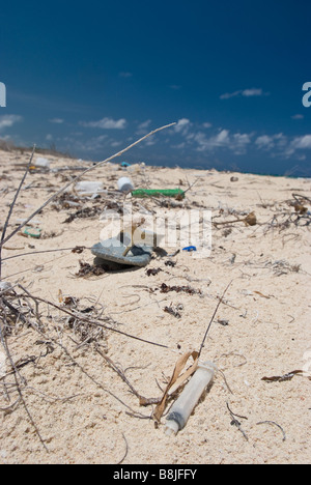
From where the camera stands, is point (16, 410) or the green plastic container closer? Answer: Looks like point (16, 410).
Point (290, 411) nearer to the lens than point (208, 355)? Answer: Yes
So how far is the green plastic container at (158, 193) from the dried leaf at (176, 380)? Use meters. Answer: Just about 1.373 m.
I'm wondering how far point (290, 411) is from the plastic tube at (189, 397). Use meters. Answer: I get 0.156 m.
